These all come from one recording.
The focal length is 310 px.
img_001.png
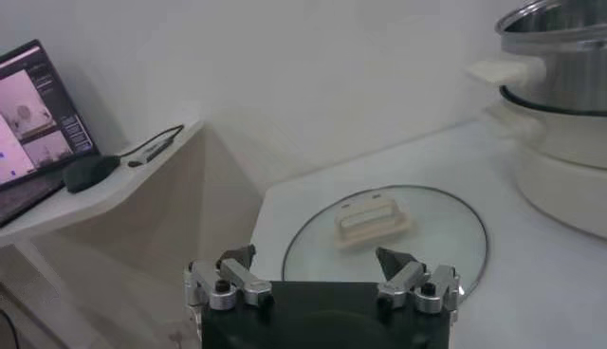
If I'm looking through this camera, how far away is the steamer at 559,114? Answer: around 28.3 centimetres
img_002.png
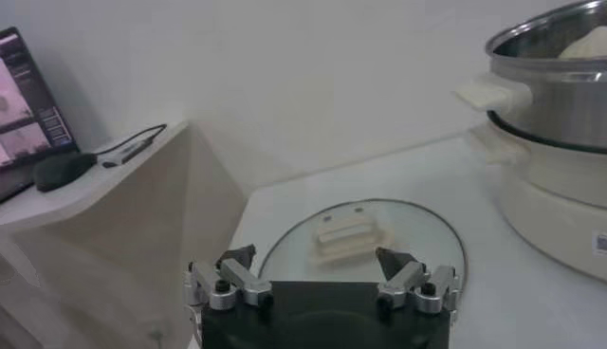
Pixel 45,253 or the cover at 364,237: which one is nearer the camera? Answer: the cover at 364,237
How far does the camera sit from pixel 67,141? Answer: around 63.3 centimetres
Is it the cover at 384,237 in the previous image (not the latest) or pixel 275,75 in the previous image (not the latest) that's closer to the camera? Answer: the cover at 384,237 in the previous image (not the latest)
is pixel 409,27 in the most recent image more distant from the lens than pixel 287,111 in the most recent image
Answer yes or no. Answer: no
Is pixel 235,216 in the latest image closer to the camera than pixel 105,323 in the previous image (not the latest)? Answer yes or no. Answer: yes
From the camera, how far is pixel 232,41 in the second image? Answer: around 59.1 centimetres
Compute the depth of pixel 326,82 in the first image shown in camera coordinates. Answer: around 63.4 centimetres
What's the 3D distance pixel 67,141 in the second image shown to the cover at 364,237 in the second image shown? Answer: around 62.7 centimetres
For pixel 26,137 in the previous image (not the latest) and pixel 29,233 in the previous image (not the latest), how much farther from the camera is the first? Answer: around 23.6 centimetres
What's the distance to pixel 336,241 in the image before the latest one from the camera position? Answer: around 42.7 centimetres
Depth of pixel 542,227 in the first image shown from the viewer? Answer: around 36.5 centimetres
